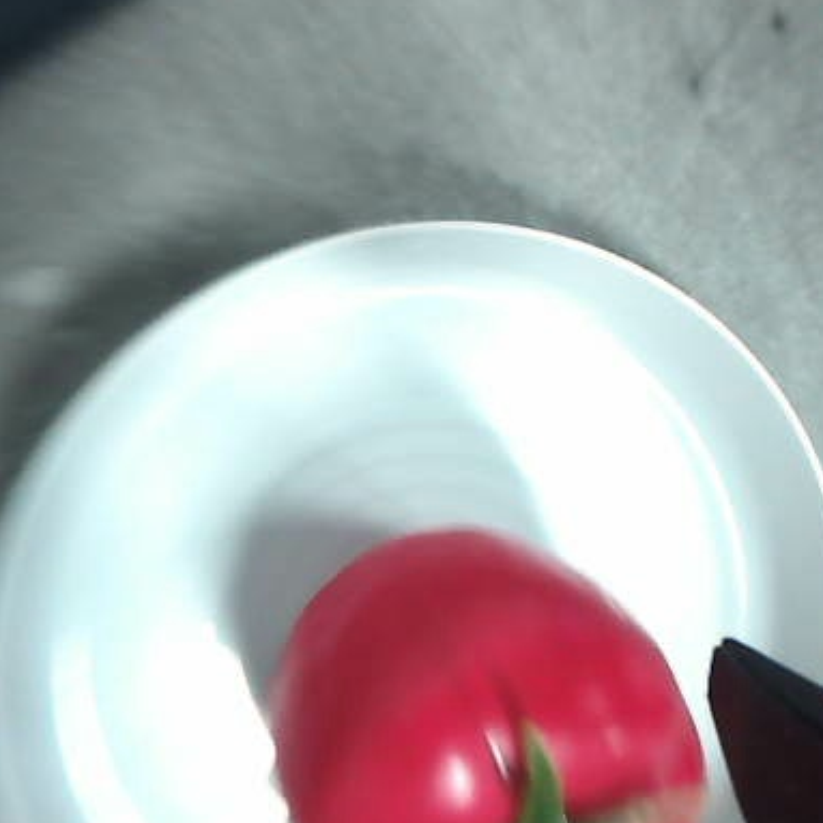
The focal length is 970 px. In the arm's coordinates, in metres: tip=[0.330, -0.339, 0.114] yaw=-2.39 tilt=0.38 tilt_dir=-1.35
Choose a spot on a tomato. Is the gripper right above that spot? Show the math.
Tomato: pixel (488, 738)
Going straight down, the gripper lands at: (278, 564)
Error right in the image ≈ 0.022 m
Error up in the image ≈ -0.016 m
Image right, in the arm's axes = (cos(yaw), sin(yaw)) = (cos(-2.39), sin(-2.39)) = (-0.731, -0.683)
Image up, in the arm's axes = (-sin(yaw), cos(yaw)) = (0.683, -0.731)
Move = error right × image right + error up × image up = 0.022 × (-0.731, -0.683) + (-0.016) × (0.683, -0.731) = (-0.027, -0.003) m
Target = tip + move = (0.330, -0.339) + (-0.027, -0.003) = (0.303, -0.342) m
Distance to move = √((-0.027)² + (-0.003)²) = 0.027 m
Lined up (within 0.02 m)? 0.027 ≥ 0.02, so no
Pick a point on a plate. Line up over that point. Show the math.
Plate: pixel (190, 351)
Going straight down, the gripper lands at: (278, 564)
Error right in the image ≈ -0.018 m
Error up in the image ≈ 0.045 m
Image right, in the arm's axes = (cos(yaw), sin(yaw)) = (cos(-2.39), sin(-2.39)) = (-0.731, -0.683)
Image up, in the arm's axes = (-sin(yaw), cos(yaw)) = (0.683, -0.731)
Move = error right × image right + error up × image up = -0.018 × (-0.731, -0.683) + 0.045 × (0.683, -0.731) = (0.044, -0.021) m
Target = tip + move = (0.330, -0.339) + (0.044, -0.021) = (0.374, -0.360) m
Distance to move = √(0.044² + (-0.021)²) = 0.049 m
Lined up before the move (within 0.02 m)? 0.049 ≥ 0.02, so no
